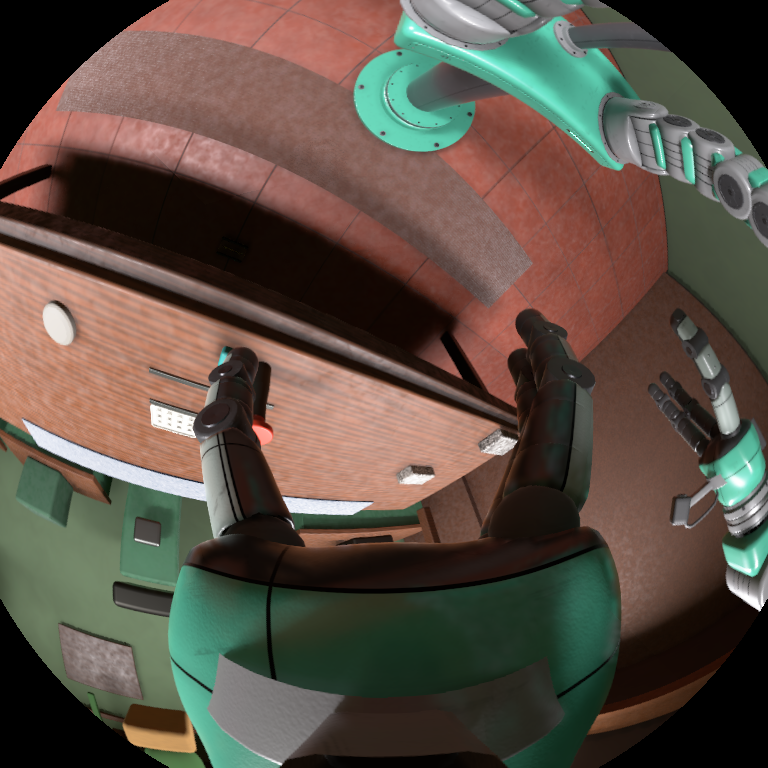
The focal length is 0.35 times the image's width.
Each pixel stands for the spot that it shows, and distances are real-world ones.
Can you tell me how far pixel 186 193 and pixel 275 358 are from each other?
1.046m

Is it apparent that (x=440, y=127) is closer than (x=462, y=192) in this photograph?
Yes

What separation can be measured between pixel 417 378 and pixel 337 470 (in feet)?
1.676

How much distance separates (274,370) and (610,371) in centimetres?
314.5

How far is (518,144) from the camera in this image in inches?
32.96

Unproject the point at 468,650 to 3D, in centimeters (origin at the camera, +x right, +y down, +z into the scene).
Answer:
(0.9, 2.9, 1.7)

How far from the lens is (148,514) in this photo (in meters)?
1.267

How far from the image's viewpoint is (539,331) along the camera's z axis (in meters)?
0.092

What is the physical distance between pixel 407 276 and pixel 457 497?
2.895 m

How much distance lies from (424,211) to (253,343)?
42.19 inches

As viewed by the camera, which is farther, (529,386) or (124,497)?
(124,497)

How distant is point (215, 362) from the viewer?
49.8 cm

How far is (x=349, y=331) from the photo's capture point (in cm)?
64.9

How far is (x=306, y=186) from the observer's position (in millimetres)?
901

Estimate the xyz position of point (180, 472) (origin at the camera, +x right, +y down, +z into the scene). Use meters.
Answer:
(-0.811, 0.353, 0.797)

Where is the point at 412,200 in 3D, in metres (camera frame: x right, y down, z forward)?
(0.135, -0.867, 1.041)

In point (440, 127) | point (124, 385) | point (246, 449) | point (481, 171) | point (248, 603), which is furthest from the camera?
point (481, 171)

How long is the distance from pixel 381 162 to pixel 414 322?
0.969 meters

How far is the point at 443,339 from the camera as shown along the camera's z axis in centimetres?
172.5

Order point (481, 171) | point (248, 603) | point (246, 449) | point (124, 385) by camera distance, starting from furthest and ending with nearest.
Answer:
point (481, 171) > point (124, 385) > point (246, 449) > point (248, 603)

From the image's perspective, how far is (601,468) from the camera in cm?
197.8

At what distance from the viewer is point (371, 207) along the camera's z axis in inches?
40.74

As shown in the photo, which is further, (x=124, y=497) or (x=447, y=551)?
(x=124, y=497)
